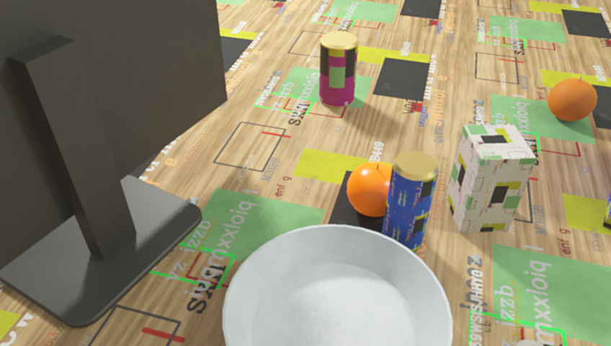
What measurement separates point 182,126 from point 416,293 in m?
0.388

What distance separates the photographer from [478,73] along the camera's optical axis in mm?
998

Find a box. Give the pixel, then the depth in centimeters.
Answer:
(488, 177), 59.9 centimeters

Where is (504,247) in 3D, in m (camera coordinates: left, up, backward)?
(-0.260, -0.098, -0.642)

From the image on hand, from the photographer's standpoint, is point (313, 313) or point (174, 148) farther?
point (174, 148)

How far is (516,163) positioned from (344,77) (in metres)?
0.361

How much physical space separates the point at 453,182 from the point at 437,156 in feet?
0.389

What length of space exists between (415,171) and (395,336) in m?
0.182

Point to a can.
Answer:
[338,68]

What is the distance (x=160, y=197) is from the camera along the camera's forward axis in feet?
2.287

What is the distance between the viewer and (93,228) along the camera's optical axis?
0.574 metres

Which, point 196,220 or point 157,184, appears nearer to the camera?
point 196,220

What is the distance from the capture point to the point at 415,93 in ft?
3.080

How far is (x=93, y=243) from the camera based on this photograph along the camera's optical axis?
594 mm

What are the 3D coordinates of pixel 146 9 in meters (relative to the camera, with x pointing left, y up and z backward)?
(0.184, 0.189, -0.568)

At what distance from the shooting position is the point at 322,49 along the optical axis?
2.753ft

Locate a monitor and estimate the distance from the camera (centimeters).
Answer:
[68, 151], 50.7 centimeters

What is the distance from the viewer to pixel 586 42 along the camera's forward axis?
111.1 cm

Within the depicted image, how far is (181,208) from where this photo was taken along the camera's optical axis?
0.681m

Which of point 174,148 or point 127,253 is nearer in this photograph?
point 127,253
